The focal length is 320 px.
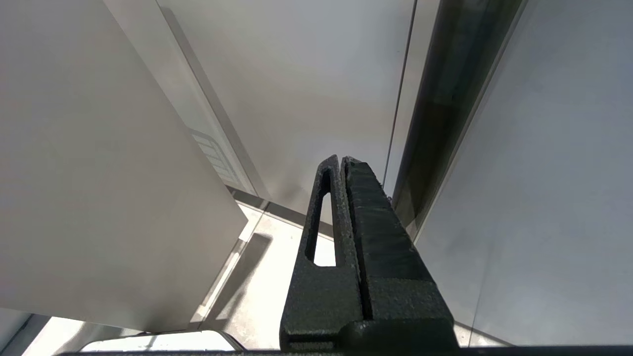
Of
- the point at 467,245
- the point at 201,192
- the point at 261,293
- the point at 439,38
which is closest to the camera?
the point at 439,38

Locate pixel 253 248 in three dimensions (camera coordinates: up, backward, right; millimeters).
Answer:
(-191, -861, -170)

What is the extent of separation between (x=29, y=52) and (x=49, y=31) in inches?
1.04

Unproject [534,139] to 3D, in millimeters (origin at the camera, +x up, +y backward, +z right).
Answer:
(28, -228, 159)

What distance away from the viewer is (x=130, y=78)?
379 mm

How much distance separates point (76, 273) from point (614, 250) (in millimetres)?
590

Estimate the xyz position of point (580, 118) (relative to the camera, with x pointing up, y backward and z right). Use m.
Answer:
(0.038, -0.201, 0.170)

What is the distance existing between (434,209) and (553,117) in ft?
0.56

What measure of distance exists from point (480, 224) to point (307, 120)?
0.26 m

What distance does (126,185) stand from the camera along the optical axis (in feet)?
1.40

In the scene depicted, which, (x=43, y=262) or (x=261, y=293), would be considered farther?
(x=261, y=293)

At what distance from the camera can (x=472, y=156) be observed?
0.883 feet

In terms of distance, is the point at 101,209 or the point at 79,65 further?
the point at 101,209

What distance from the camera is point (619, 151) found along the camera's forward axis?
208 millimetres

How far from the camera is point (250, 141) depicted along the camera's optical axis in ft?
1.94

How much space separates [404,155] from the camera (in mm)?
449

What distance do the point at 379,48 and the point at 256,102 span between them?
22.1cm

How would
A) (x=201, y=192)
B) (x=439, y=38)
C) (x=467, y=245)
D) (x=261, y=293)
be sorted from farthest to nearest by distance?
(x=261, y=293) → (x=201, y=192) → (x=467, y=245) → (x=439, y=38)

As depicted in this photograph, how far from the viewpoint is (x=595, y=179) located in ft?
0.77

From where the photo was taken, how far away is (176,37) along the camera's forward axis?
16.77 inches

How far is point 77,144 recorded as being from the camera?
0.35 m

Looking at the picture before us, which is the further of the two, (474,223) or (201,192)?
(201,192)

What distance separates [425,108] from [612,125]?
0.19m
